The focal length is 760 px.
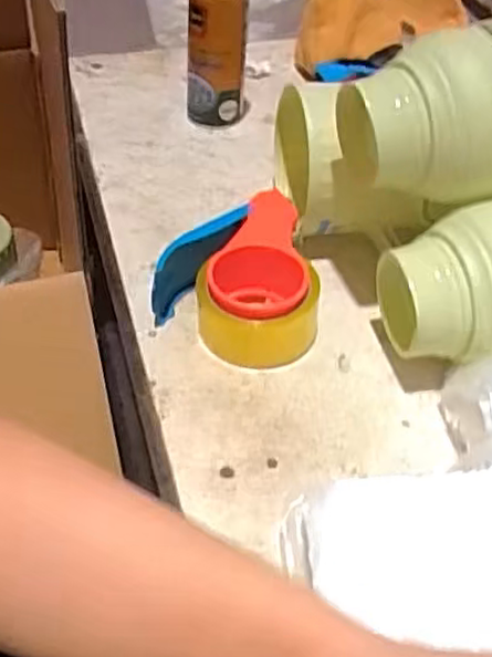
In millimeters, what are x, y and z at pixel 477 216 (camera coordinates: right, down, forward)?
(167, -82, 559)

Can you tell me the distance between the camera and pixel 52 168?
101.9cm

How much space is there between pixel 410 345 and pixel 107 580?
12.68 inches

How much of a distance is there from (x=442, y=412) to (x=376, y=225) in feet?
0.610

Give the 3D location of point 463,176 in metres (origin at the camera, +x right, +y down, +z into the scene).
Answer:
(0.158, -0.111, 0.558)

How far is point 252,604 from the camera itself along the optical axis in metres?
0.285

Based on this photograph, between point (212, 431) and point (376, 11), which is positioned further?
point (376, 11)

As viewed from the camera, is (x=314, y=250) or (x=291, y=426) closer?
(x=291, y=426)

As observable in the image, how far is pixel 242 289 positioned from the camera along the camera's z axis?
23.83 inches

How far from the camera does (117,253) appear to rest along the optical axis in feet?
2.256

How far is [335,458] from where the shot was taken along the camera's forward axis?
1.789 ft

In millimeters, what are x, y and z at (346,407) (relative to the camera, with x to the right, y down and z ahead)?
(74, 58, 577)

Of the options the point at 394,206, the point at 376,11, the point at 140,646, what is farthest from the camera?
the point at 376,11

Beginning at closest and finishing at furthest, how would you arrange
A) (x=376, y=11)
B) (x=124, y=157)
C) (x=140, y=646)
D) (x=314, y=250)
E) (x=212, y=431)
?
1. (x=140, y=646)
2. (x=212, y=431)
3. (x=314, y=250)
4. (x=124, y=157)
5. (x=376, y=11)

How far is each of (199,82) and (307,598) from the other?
0.663 metres

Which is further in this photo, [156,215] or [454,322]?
[156,215]

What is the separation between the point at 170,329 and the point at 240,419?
110mm

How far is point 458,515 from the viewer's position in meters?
0.463

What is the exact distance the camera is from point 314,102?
0.656m

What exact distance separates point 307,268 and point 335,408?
112mm

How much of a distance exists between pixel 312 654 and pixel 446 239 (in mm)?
360

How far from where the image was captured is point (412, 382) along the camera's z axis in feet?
2.013

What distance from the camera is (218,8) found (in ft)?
2.480
